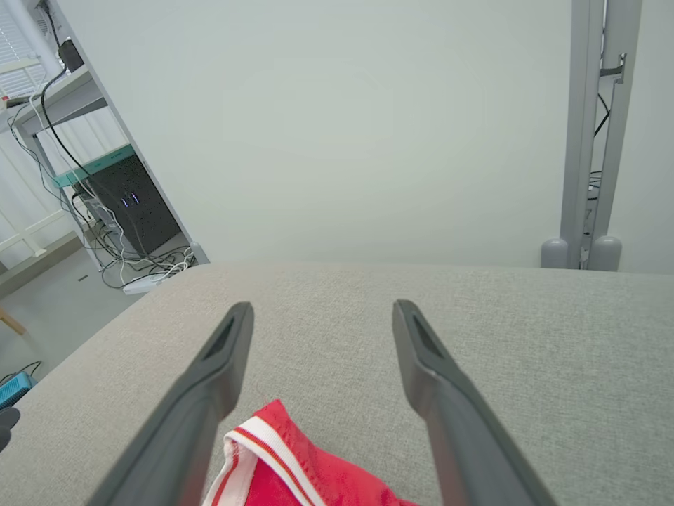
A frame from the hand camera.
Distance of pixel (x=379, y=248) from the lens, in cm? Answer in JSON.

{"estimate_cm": 75.3}

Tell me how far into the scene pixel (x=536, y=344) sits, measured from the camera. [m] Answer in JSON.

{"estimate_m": 0.276}

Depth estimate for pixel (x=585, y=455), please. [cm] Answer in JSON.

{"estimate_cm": 20.0}

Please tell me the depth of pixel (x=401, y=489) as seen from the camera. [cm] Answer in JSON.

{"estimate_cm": 21.1}

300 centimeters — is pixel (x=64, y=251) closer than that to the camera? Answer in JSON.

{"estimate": true}

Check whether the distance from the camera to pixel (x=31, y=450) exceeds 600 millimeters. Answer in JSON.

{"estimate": false}

